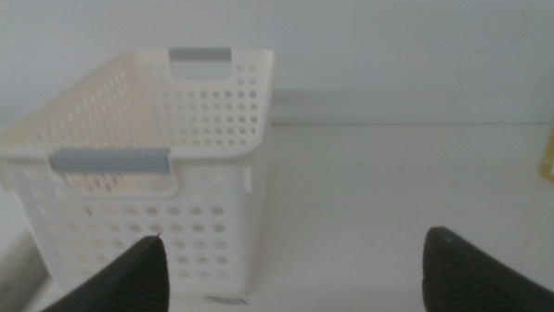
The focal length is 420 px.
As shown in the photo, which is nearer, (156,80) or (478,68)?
(156,80)

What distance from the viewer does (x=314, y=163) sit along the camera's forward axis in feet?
1.826

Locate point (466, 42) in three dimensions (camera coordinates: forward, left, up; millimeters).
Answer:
(595, -268, 161)

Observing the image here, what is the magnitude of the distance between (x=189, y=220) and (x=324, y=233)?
0.556 feet

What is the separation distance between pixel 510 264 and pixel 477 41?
0.346m

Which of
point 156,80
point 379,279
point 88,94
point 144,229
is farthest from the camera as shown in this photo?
point 156,80

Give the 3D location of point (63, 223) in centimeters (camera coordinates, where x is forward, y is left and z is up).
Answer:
(30.6, 15.3, -4.8)

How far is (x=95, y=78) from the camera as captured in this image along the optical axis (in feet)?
1.391

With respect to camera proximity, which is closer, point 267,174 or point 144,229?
point 144,229

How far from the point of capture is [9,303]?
0.370 metres

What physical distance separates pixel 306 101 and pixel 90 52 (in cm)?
32.6

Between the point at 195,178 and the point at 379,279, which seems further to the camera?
the point at 379,279

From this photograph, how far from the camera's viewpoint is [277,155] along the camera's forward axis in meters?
0.580

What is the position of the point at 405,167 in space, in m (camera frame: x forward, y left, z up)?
(0.541, -0.165, -0.015)

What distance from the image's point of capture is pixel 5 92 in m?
0.660

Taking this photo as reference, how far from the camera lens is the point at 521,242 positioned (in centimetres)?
40.1

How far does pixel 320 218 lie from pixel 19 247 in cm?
30.6

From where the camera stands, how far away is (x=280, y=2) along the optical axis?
0.573 metres

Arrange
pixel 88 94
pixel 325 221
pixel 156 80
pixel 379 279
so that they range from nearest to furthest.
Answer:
pixel 379 279 < pixel 88 94 < pixel 325 221 < pixel 156 80

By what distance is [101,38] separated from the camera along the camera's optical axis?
1.993 feet

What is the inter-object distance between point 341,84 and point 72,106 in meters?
0.384

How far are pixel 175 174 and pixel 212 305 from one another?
136mm

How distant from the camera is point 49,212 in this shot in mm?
299
